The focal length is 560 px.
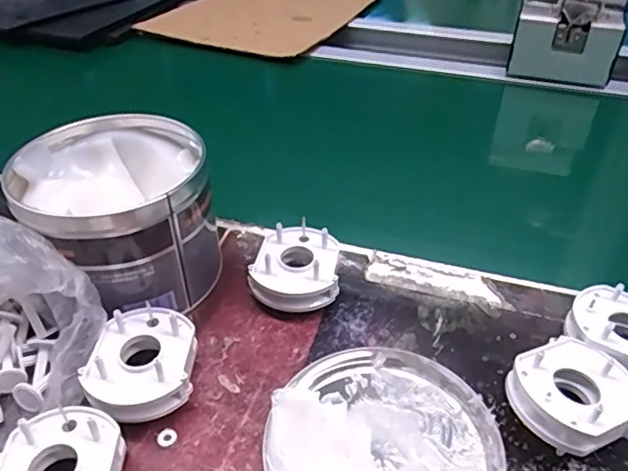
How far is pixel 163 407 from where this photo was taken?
0.320m

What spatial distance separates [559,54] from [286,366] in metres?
0.566

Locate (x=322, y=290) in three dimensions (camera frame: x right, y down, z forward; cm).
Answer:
(0.6, 3.8, 38.5)

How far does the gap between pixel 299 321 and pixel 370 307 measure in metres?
0.052

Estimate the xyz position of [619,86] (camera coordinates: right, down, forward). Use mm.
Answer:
(392, -191, 714)

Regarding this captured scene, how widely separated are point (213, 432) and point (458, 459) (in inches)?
5.54

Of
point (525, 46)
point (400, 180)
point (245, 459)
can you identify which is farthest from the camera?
point (400, 180)

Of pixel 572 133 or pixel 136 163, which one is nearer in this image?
pixel 136 163

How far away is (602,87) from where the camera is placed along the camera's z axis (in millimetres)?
708

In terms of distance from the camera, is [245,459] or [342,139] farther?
[342,139]

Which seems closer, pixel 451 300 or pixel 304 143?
pixel 451 300

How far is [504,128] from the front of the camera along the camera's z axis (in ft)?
2.586

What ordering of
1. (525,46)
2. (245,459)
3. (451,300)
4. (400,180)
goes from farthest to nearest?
1. (400,180)
2. (525,46)
3. (451,300)
4. (245,459)

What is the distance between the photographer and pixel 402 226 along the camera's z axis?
1.086 m

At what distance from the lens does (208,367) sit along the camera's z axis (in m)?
0.361

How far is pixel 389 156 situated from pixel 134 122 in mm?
646

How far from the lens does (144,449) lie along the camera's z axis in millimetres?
319

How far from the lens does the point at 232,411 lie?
1.105 ft

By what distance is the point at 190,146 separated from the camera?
0.411 m

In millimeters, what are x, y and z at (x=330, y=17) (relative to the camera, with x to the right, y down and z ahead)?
(27, -355, 908)

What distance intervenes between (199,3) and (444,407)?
0.837m

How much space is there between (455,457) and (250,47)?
25.69 inches

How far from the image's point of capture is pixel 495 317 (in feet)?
1.298
